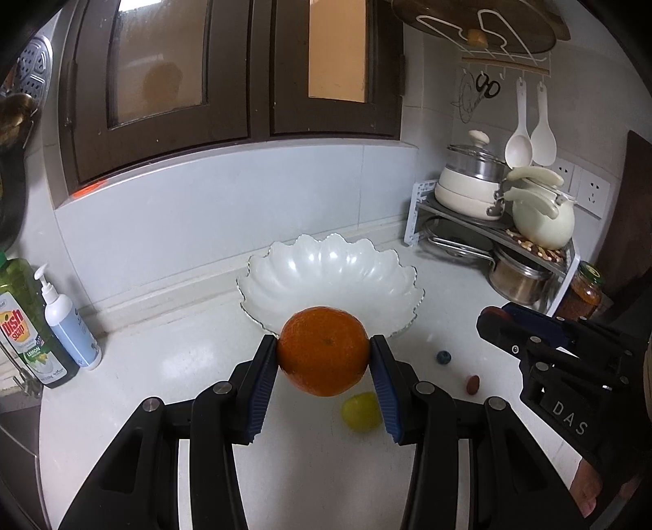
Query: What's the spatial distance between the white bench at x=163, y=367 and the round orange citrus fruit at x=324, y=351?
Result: 329 mm.
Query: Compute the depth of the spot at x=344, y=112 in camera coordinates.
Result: 472 mm.
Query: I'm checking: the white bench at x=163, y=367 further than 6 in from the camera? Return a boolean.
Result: True
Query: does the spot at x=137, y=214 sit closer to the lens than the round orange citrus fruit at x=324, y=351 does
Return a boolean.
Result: False
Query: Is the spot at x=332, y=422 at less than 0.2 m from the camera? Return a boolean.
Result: False
